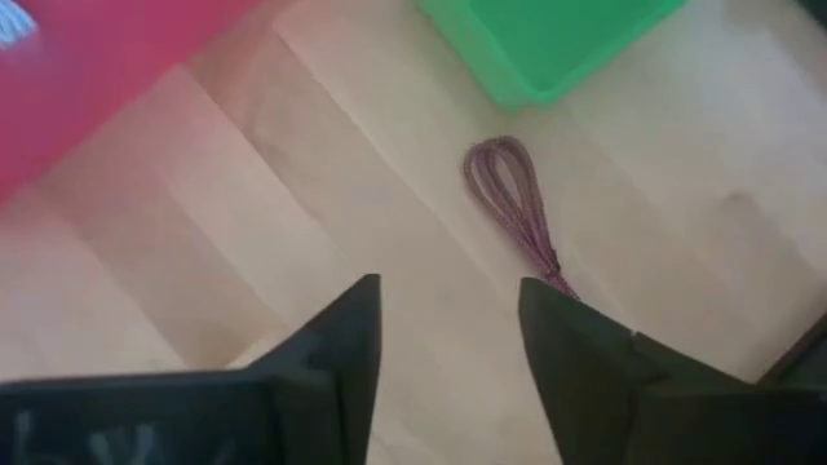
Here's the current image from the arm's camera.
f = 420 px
TCP to the green tray near column 549, row 40 along tool axis - 14.5 centimetres
the green tray near column 549, row 40 left-right offset from the jaws - Right by 6.1 centimetres
the green tray near column 549, row 40 vertical displacement from TCP boresight, wrist camera - Up by 7.2 centimetres
